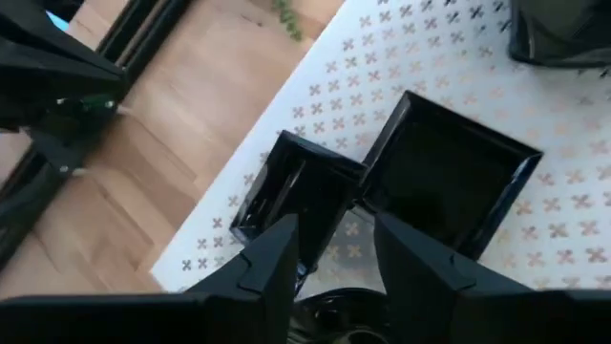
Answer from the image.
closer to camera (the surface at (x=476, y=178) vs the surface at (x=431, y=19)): surface at (x=476, y=178)
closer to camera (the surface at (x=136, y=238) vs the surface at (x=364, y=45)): surface at (x=364, y=45)
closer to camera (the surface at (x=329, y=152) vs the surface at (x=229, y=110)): surface at (x=329, y=152)
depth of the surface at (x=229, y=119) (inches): 14.8
